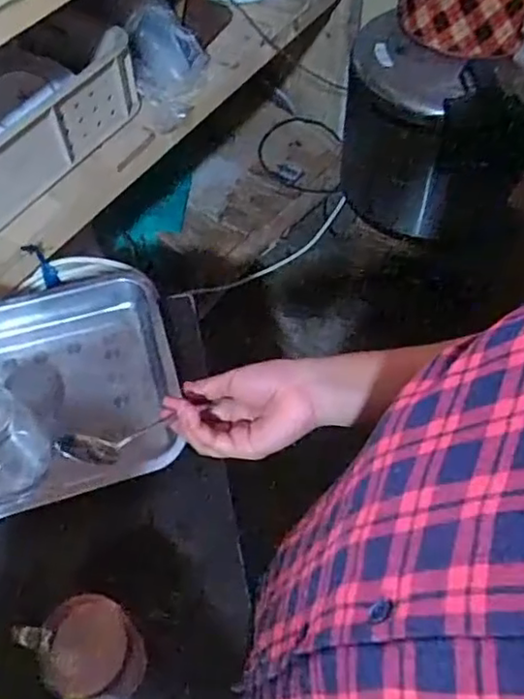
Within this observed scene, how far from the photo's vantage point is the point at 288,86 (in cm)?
175.4

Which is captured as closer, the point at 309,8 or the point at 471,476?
the point at 471,476

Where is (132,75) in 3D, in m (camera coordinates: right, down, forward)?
(-0.215, -0.456, 1.015)

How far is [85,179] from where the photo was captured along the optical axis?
1.00 meters

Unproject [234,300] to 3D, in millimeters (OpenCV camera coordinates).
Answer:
(-75, -137, 1754)

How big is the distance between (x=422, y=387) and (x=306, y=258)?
1.44 metres

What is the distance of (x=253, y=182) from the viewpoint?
171.7cm

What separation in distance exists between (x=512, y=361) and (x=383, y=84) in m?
0.98

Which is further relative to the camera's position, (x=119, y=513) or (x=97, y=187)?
(x=97, y=187)

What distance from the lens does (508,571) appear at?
251 mm

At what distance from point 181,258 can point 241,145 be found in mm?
366

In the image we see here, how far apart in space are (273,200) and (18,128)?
2.958 ft

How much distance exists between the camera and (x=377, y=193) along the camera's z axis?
1273mm

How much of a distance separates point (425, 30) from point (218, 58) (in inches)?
15.34

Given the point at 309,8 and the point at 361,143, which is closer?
the point at 361,143

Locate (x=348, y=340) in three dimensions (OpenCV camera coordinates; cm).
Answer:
(23.6, -3.2, 183.2)

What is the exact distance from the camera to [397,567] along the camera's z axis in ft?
0.95

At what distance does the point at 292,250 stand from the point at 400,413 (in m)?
1.43

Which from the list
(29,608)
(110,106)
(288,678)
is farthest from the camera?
(110,106)

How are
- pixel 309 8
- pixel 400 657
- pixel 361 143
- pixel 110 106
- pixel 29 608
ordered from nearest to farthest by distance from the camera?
pixel 400 657
pixel 29 608
pixel 110 106
pixel 361 143
pixel 309 8

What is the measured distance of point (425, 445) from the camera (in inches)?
12.27

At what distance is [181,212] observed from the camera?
5.429 ft

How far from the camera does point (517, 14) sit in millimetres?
1071
